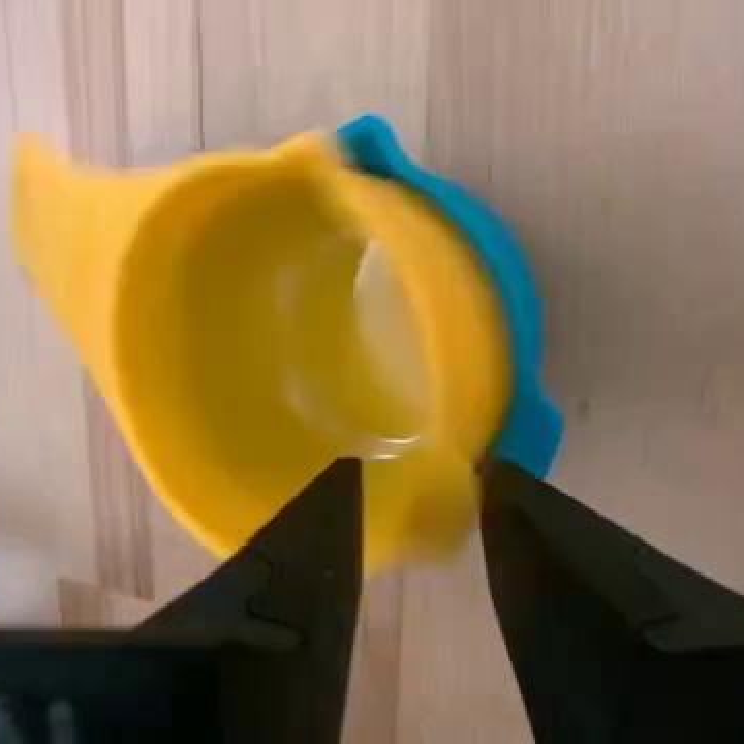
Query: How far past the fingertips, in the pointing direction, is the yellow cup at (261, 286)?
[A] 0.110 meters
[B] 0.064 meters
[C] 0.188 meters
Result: B
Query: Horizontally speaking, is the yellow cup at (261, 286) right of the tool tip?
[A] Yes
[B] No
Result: B
